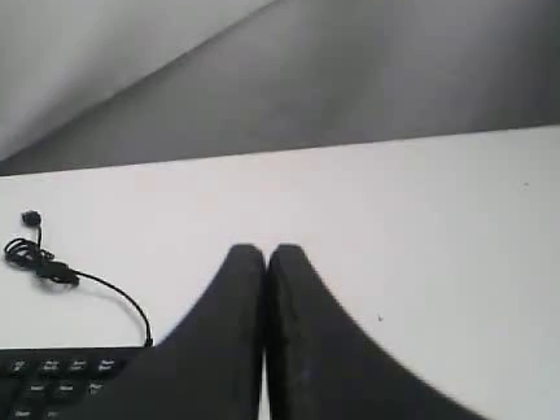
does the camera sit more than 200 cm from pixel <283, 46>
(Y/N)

N.

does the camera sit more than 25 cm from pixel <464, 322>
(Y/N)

Y.

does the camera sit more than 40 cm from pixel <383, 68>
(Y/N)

Y.

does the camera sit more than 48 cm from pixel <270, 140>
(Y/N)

Y.

